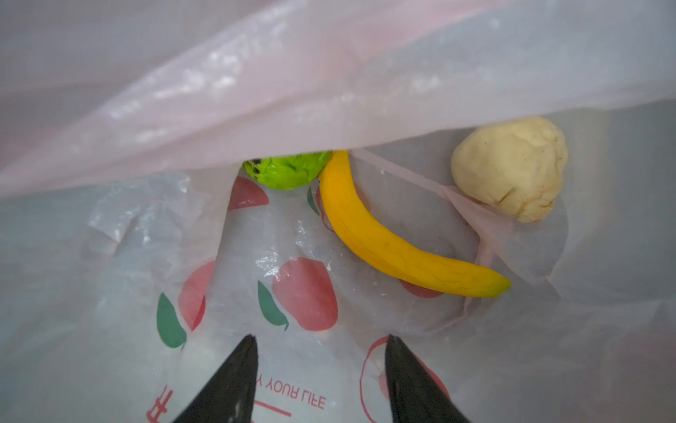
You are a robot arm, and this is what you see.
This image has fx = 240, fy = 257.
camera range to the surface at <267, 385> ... 0.187 meters
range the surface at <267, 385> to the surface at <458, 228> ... 0.205 meters
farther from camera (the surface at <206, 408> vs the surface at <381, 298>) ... The surface at <381, 298>
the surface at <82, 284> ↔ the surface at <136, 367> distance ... 0.072 meters
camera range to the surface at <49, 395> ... 0.171 meters
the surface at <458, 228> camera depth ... 0.217 meters
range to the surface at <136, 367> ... 0.179 meters
